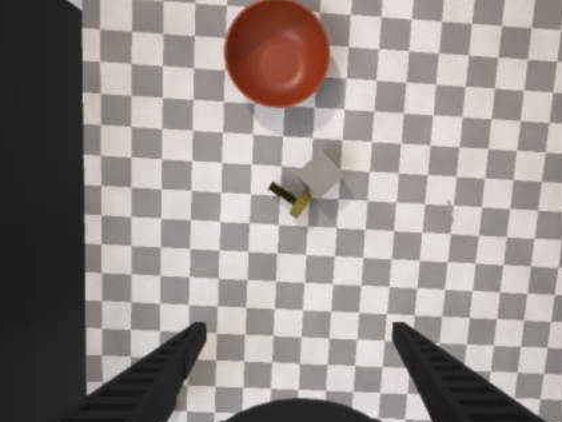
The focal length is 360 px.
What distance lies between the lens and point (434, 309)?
0.505m

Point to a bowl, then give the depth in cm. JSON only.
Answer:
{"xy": [276, 52], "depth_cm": 48.1}

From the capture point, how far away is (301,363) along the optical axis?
0.527m

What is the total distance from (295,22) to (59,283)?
0.690m

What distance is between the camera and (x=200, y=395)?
54.3 cm

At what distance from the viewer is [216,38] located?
1.604 feet

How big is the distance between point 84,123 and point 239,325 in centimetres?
35.2

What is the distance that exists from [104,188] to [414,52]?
46.6cm

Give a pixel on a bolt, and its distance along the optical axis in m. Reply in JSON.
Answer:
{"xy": [290, 198], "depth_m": 0.478}

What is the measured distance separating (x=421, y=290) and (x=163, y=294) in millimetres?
374

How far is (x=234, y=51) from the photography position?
46.4cm

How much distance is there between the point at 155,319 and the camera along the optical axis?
21.08 inches

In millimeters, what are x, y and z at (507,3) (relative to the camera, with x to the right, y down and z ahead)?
(309, -280, 456)

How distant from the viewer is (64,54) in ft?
2.486

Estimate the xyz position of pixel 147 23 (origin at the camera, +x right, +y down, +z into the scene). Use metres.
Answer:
(-0.173, -0.247, 0.494)

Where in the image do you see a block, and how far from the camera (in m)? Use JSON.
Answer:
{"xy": [321, 174], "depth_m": 0.454}

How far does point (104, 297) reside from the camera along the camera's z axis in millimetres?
537
